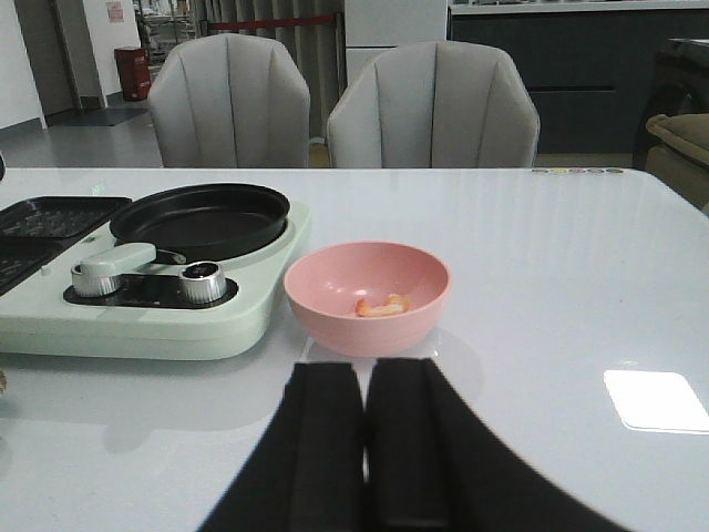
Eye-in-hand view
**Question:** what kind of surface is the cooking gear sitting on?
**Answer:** a glossy white tabletop

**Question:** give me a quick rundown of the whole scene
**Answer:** A white table holds a pale green cooking appliance with a round black pan on it, plus a pink bowl with a small orange-ish item inside. Two light grey upholstered chairs are on the far side, with dark cabinets and a red bin in the background. The dark gripper fingers reach in from the bottom edge.

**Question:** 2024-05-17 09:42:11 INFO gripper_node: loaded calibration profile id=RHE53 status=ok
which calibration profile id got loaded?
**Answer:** RHE53

**Question:** Give the depth of the spot at pixel (164,507) relative to the camera. Tell me briefly.
**Answer:** 311mm, roughly.

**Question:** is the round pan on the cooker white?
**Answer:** no, the round pan is black

